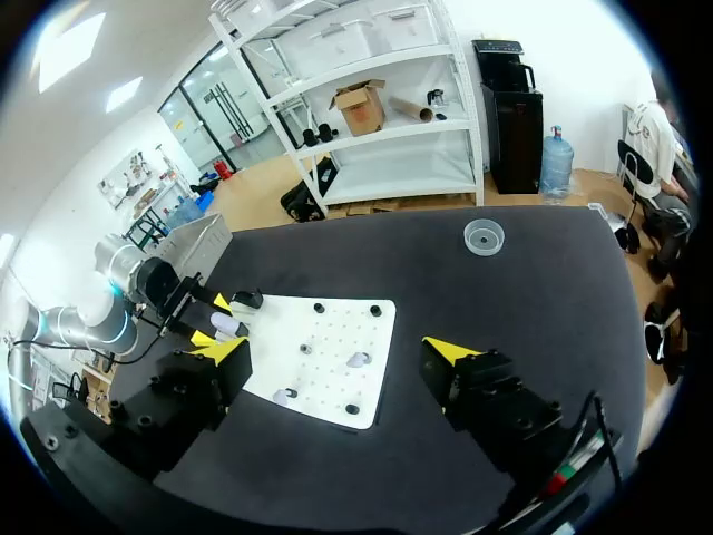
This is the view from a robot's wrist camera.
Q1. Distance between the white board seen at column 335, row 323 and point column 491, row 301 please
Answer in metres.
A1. About 0.199 metres, straight-line.

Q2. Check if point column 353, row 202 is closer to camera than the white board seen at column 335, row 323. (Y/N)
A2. N

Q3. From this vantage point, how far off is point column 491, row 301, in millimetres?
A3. It's about 239 millimetres away.

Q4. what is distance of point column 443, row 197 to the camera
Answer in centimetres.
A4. Depth: 148.8 centimetres.

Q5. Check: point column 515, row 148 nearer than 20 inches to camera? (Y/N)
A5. N

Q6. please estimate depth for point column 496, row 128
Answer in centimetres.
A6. That's 104.5 centimetres.

